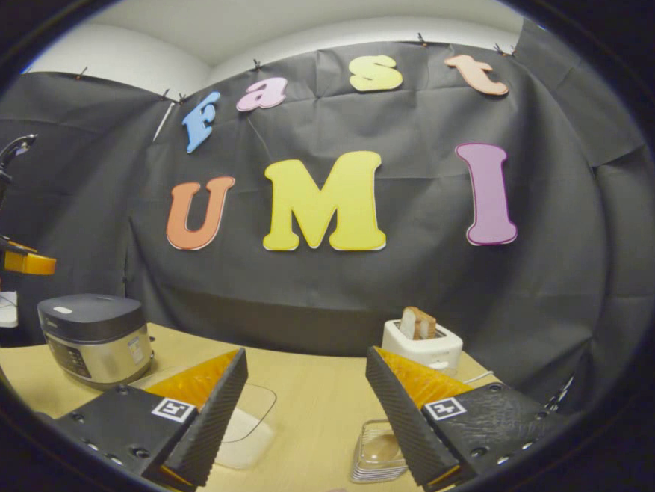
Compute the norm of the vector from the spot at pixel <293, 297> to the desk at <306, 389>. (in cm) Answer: roughly 31.3 cm
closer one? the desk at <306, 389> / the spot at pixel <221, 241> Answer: the desk at <306, 389>
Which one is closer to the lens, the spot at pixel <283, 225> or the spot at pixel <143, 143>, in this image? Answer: the spot at pixel <283, 225>
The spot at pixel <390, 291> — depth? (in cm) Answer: roughly 62.0 cm
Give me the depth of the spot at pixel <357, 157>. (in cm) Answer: roughly 69.2 cm
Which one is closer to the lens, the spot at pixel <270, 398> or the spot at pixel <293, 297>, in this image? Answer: the spot at pixel <270, 398>
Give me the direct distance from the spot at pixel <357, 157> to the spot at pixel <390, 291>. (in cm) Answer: roughly 44.6 cm
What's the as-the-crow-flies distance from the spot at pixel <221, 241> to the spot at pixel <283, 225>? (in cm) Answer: roughly 25.7 cm
